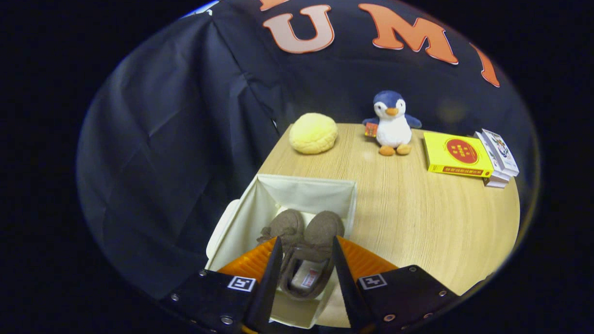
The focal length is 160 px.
Between the open cream fabric storage box near [263, 208] and the spot at pixel [312, 193], which is nearer the lens?
Answer:
The spot at pixel [312, 193]
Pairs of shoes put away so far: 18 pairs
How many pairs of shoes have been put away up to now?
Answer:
So far, 18 pairs have been put away.
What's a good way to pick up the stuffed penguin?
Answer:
Gently, around its soft body
What's the camera depth reading for the spot at pixel [309, 215], in cm?
Answer:
~33.9cm
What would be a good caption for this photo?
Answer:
A plush penguin looks on as a gripper reaches into a box of shoes.
Please tell me the depth of the spot at pixel [175, 212] as seen from the camera. Report lengths in cm.
Answer:
~51.6cm
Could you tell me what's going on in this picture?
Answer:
A gripper reaches toward a pair of brown shoes in a cream box on a wooden table, with a plush penguin, a fluffy yellow ball and some boxes or books nearby.
Distance of the spot at pixel [343, 245] from the lens, in cm?
Answer:
~11.2cm
